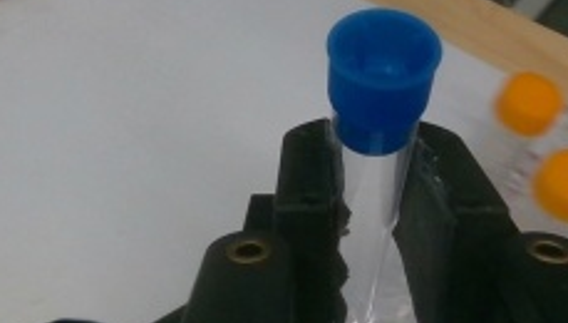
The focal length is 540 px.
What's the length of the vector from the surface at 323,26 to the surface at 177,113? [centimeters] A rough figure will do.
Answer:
around 12 centimeters
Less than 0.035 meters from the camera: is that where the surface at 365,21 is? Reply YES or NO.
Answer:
NO
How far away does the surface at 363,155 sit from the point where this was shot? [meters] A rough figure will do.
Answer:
around 0.08 meters
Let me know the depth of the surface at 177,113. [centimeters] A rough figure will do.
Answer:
around 32 centimeters
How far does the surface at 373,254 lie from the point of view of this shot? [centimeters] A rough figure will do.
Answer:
around 9 centimeters
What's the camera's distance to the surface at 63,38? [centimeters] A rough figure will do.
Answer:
around 35 centimeters
